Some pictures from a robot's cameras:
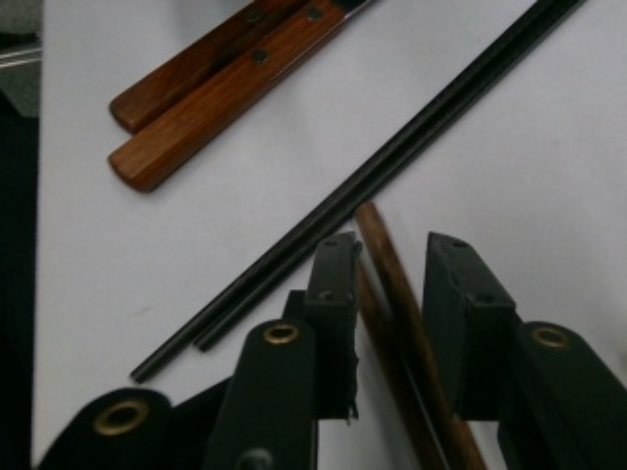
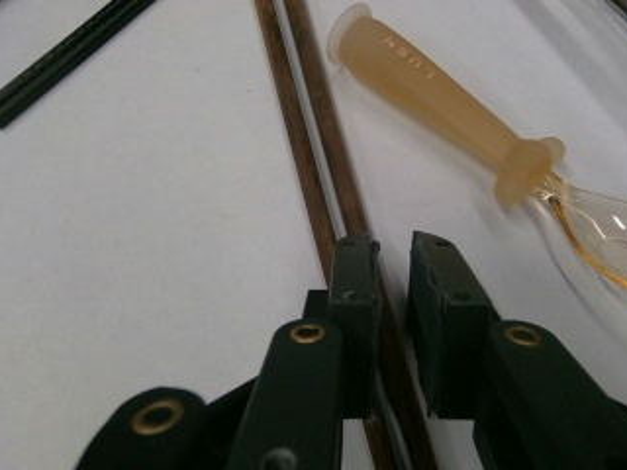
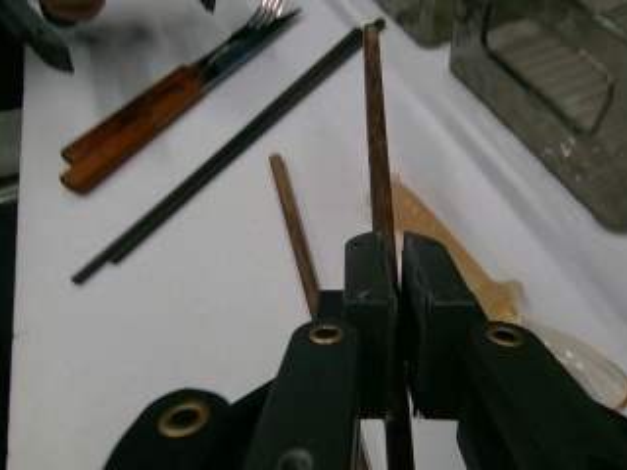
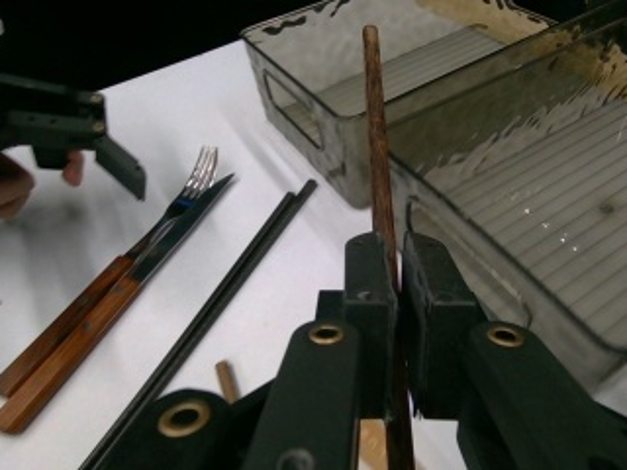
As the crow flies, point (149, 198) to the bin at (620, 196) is 0.336 m.
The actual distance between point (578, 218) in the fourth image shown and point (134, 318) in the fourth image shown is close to 0.286 m.
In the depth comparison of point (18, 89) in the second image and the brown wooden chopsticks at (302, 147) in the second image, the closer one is the brown wooden chopsticks at (302, 147) in the second image.
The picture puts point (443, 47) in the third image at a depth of 0.277 m.
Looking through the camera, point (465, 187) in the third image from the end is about 0.124 m away.
